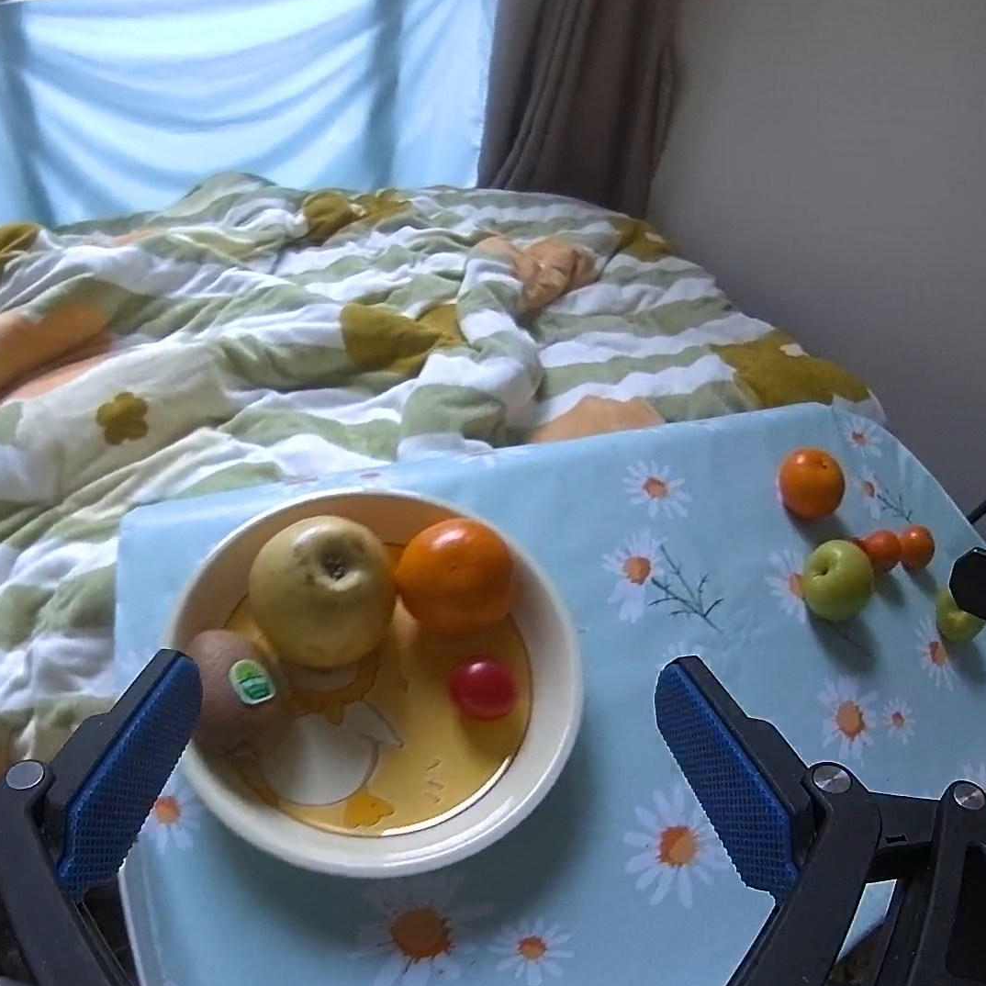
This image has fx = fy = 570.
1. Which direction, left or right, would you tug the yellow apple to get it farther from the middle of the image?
Left
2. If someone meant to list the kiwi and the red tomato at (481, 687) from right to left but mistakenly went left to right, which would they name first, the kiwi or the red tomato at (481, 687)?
The kiwi
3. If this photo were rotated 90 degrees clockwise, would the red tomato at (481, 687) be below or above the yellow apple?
Below
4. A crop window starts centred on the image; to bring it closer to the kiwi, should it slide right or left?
Left
